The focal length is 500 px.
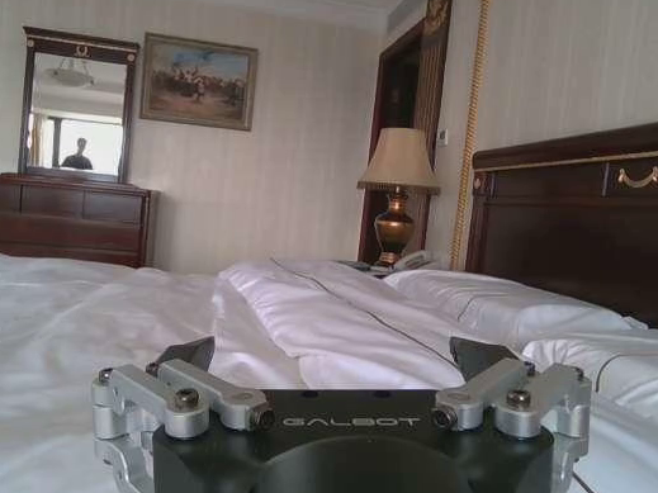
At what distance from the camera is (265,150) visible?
371.1 cm

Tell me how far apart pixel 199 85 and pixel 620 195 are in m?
2.94

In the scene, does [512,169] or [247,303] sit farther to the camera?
[512,169]

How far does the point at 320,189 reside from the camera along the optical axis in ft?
12.60

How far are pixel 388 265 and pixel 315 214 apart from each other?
1.36 m

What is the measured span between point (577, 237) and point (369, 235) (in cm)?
228.8

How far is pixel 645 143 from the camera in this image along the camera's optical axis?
1.35 metres

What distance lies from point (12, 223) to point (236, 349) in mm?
2718

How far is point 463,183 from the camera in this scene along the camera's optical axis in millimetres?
2410

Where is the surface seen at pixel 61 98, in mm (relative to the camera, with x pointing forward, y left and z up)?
(3294, 1840, 1021)

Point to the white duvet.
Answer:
[24,331]

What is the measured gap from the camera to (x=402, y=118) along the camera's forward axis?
374.8 cm

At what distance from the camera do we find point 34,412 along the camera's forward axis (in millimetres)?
572

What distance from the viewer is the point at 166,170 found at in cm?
355.7

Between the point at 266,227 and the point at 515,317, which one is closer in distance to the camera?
the point at 515,317

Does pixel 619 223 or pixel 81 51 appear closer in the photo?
pixel 619 223

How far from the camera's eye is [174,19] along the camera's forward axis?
11.342 ft

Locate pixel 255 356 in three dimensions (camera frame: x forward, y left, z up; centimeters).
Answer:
(83.1, 12.3, -18.4)
